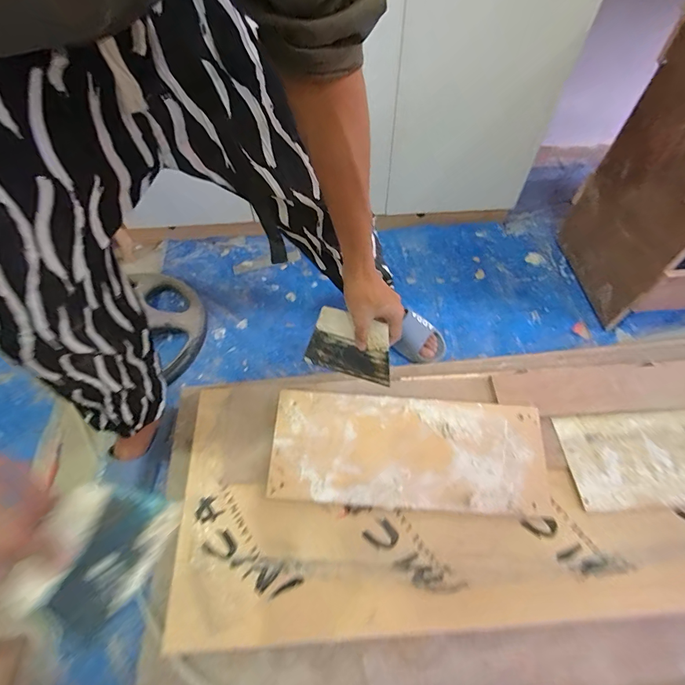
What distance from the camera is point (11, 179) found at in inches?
15.91

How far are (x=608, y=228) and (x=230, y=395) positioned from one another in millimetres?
1091

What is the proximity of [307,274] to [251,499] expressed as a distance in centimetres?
69.9

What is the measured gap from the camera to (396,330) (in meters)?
0.545

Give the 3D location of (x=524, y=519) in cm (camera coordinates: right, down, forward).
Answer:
(34.4, 33.5, 72.0)

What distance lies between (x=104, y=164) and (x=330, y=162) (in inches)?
10.83

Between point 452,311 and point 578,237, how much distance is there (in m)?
0.462

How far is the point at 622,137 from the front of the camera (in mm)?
989

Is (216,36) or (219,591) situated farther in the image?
(219,591)

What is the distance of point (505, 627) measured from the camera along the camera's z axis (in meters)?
0.645

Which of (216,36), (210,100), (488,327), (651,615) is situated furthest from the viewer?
(488,327)

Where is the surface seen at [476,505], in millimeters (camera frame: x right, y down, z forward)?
(253, 308, 720)

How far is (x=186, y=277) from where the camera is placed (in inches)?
46.38

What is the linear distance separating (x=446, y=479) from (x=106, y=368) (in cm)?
64.8

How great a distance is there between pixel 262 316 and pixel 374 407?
459 mm

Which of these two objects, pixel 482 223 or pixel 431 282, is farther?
pixel 482 223

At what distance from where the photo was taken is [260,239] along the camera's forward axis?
1293mm

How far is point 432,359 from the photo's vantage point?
0.988 m

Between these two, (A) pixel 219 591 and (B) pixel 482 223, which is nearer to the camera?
(A) pixel 219 591

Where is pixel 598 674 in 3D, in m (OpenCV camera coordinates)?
(0.430, 0.558, 0.638)

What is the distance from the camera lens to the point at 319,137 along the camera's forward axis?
1.246 ft

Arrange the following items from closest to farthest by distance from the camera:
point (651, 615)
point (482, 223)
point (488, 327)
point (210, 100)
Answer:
point (210, 100), point (651, 615), point (488, 327), point (482, 223)

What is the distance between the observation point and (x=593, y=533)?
707 mm
